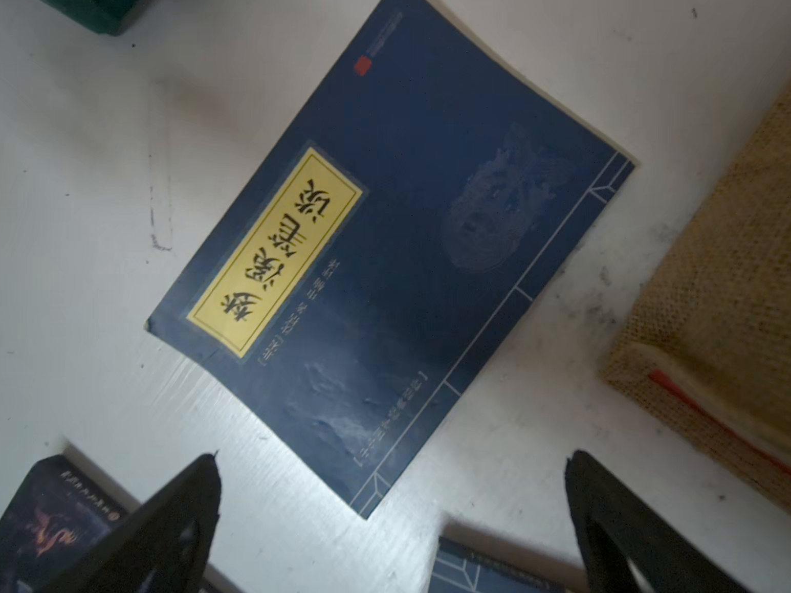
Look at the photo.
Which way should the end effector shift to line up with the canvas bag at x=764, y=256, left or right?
right
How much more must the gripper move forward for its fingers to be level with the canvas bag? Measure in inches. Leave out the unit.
1.3
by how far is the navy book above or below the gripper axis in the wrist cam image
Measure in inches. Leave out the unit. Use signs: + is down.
-1.4
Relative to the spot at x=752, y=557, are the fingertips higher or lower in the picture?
higher
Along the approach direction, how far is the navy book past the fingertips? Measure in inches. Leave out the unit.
3.5
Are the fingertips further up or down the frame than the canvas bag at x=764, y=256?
down
